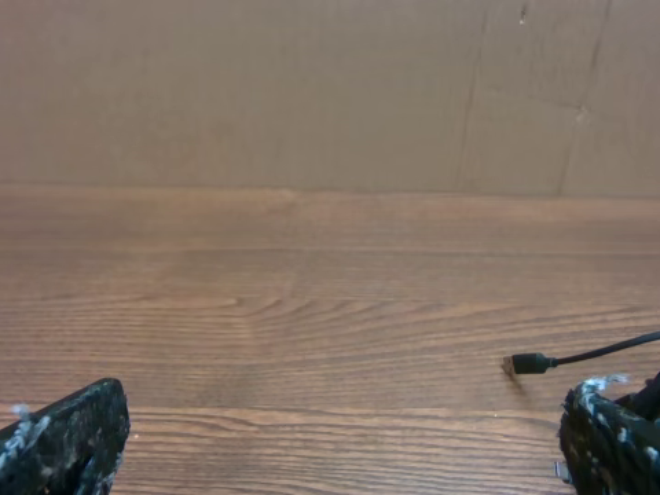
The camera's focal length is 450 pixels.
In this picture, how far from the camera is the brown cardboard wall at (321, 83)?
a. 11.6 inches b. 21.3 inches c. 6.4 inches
b.
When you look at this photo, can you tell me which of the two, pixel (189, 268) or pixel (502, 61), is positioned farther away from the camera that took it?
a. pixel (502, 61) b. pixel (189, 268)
a.
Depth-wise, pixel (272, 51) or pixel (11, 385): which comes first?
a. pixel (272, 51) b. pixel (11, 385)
b.
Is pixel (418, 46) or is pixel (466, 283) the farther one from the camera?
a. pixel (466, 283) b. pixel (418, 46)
b.
